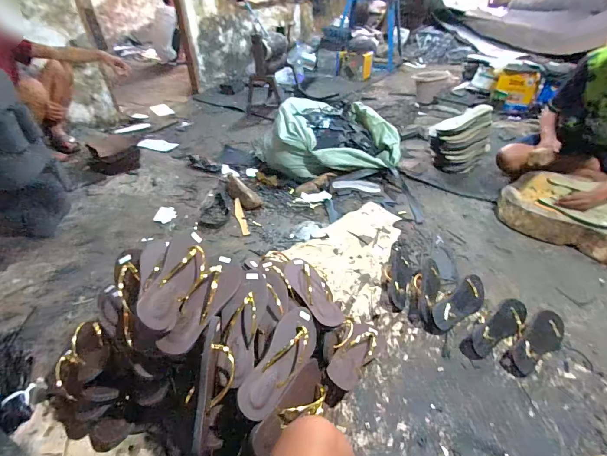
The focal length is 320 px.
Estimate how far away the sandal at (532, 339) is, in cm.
81.1
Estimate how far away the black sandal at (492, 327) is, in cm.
84.4
